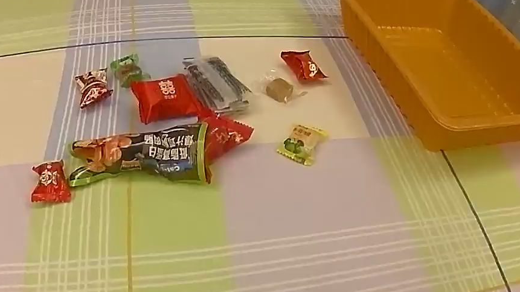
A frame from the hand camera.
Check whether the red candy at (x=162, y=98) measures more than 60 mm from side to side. No.
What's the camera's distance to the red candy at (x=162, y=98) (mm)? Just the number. 378
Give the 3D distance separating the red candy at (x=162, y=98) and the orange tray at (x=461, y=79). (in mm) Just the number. 361
